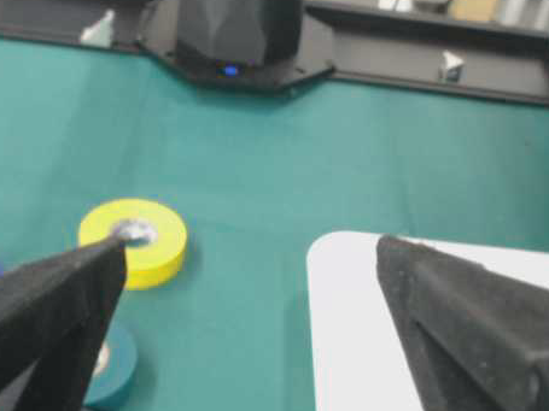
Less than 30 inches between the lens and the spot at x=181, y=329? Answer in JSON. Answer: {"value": true}
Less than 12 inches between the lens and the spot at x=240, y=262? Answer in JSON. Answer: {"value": false}
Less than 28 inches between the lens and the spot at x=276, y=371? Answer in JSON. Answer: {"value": true}
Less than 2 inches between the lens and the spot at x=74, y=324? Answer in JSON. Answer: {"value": false}
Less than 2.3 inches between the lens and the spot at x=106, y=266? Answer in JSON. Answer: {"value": false}
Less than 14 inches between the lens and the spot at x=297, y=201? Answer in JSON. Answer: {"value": false}
